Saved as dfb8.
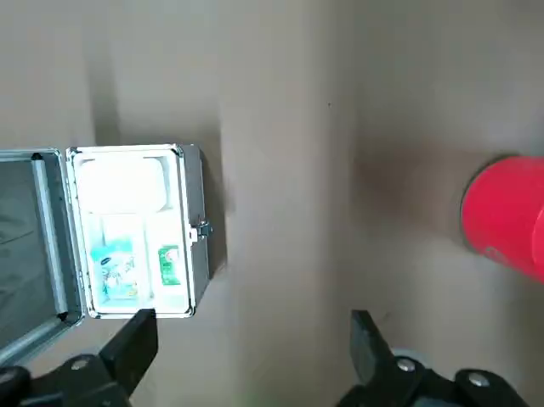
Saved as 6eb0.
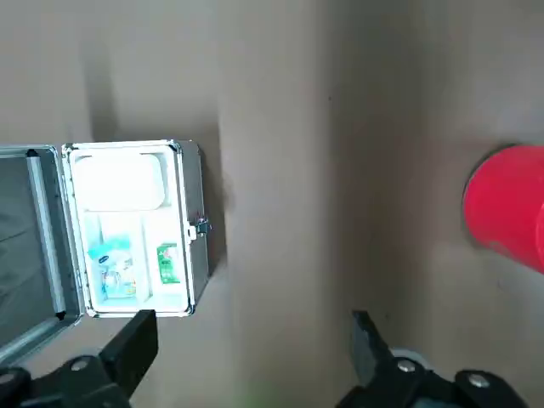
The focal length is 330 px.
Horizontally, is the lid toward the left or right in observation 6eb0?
Left.
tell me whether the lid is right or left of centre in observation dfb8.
Left.
